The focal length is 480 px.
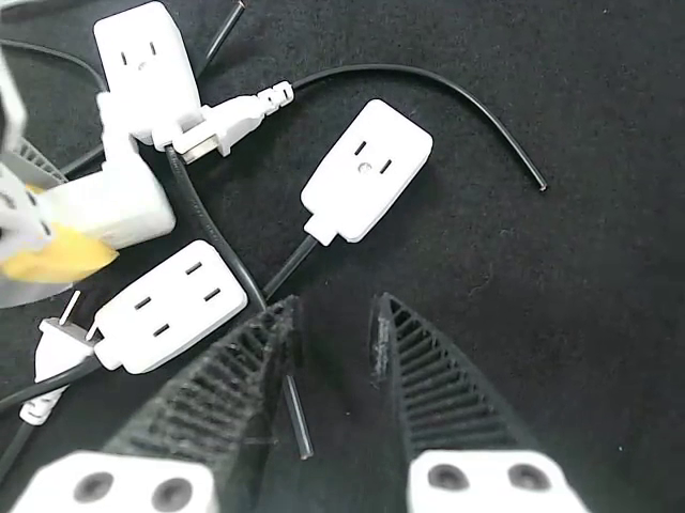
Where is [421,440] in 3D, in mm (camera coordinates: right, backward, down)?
(15, -89, 35)

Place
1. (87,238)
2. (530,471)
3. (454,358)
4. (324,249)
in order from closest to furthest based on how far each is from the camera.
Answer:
1. (530,471)
2. (454,358)
3. (87,238)
4. (324,249)

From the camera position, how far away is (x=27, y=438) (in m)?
0.185

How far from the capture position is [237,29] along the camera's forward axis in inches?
8.40

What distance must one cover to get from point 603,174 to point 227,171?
15.2 centimetres

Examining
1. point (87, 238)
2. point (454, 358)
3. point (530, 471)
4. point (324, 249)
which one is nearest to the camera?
point (530, 471)

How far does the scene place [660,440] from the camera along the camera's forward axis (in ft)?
0.585

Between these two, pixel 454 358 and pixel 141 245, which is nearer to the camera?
pixel 454 358

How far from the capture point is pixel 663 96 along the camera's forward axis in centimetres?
20.0

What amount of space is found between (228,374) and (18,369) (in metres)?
0.138

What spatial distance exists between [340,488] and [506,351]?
3.17 inches

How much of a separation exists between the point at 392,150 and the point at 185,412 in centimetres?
12.1

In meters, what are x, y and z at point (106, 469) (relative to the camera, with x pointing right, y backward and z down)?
(-0.035, -0.073, 0.033)

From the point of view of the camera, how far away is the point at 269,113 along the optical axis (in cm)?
19.8

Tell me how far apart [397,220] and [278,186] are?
51mm

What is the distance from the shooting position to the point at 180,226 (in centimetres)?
19.9

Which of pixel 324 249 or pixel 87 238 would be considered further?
pixel 324 249

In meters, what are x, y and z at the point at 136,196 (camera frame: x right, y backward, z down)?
(-0.073, -0.178, -0.019)

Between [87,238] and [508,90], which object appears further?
[508,90]

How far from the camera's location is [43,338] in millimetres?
182

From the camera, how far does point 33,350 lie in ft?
0.631

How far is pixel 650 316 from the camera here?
0.609ft

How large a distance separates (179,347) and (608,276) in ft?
0.536
